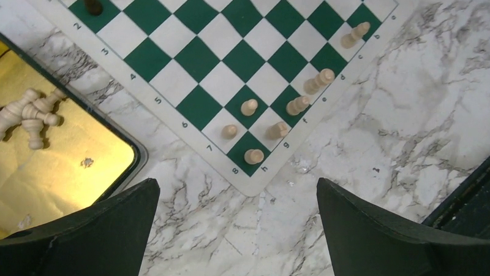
The approach depth from the fingertips to the pawn at (351, 38) is about 217 mm.
The lateral offset of the gold tray at (48, 181) from the gripper fingertips is 190 mm left.
The side-to-side move that centers the gripper on the pawn at (351, 38) is 128 mm right.
The arm's lateral step to align the jaws with the board at (199, 55) is 47 mm left.
The distance between the camera and the board at (199, 55) comes out to 291 mm.
